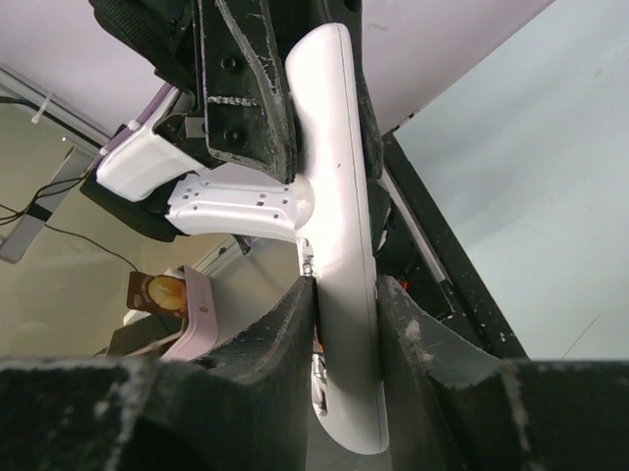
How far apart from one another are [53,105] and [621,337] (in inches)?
28.79

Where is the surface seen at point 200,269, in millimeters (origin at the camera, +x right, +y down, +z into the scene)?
(-239, 71, 910)

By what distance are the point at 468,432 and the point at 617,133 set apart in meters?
0.491

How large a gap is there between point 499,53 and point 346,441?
627 millimetres

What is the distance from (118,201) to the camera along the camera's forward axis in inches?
18.97

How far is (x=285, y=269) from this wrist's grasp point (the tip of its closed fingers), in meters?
0.553

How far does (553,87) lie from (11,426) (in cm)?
59.9

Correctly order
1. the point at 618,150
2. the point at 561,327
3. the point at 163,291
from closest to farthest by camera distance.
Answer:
1. the point at 561,327
2. the point at 618,150
3. the point at 163,291

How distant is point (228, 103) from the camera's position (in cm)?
18.4

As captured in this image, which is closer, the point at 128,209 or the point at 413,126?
the point at 128,209

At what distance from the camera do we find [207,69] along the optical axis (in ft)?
0.591

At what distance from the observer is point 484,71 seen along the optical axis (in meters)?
0.603

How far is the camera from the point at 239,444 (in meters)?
0.049

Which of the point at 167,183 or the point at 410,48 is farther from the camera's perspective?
the point at 410,48

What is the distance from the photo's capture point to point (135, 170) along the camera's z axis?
42.2 centimetres

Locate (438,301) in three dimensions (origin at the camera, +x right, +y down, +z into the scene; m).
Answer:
(0.137, 0.073, 0.456)

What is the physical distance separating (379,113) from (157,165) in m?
0.446

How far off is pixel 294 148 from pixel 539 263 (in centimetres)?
36.0

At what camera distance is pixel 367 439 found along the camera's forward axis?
0.135 metres

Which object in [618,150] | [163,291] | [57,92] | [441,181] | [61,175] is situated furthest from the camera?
[163,291]

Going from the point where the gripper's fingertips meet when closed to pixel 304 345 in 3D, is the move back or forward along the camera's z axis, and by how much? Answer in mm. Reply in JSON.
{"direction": "back", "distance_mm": 63}

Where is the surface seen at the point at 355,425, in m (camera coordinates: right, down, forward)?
(0.013, 0.062, 0.137)

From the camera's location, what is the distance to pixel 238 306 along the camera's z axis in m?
0.741

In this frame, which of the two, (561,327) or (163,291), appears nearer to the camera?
(561,327)

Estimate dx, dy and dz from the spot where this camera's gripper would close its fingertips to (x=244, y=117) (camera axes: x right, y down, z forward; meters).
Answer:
(-0.041, -0.068, 0.035)

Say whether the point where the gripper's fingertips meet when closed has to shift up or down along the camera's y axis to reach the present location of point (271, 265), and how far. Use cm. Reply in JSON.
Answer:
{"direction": "down", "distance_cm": 3.4}

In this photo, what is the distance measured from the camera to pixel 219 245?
0.899 metres
